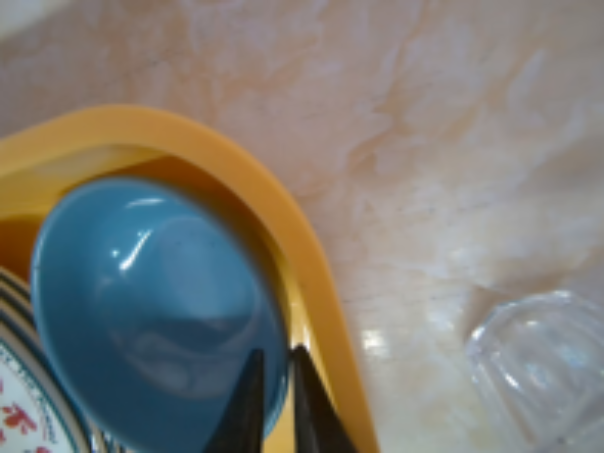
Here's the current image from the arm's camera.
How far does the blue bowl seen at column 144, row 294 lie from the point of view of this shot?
13.2 cm.
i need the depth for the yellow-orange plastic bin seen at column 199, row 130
5.1 cm.
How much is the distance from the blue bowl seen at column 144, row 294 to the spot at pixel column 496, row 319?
17.8 cm.
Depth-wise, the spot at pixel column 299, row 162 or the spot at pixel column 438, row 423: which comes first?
The spot at pixel column 299, row 162.
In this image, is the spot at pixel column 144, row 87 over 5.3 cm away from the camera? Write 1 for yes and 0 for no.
1
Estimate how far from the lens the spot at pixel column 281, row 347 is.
8.7 cm.
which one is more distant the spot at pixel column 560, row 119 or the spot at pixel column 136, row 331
The spot at pixel column 136, row 331.
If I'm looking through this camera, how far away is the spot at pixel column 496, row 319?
13.2 cm.
